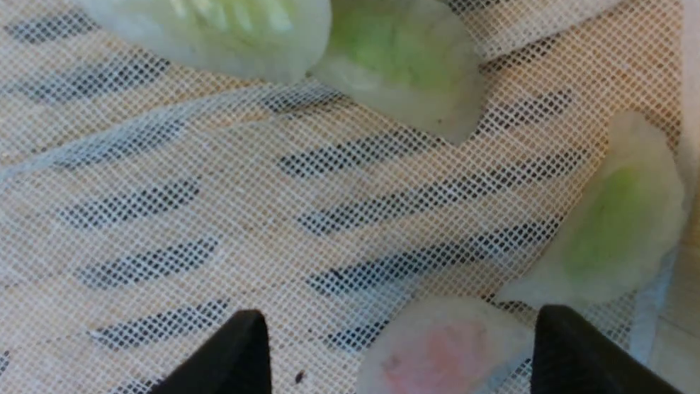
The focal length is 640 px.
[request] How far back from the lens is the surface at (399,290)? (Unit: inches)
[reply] Around 6in
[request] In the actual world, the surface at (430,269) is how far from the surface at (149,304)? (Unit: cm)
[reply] Around 6cm
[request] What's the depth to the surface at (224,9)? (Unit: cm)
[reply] Around 12cm
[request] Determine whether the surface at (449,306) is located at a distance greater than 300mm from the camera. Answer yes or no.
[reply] No
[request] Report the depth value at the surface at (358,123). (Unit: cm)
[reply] Around 14cm
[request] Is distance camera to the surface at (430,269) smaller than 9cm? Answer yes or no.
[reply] No
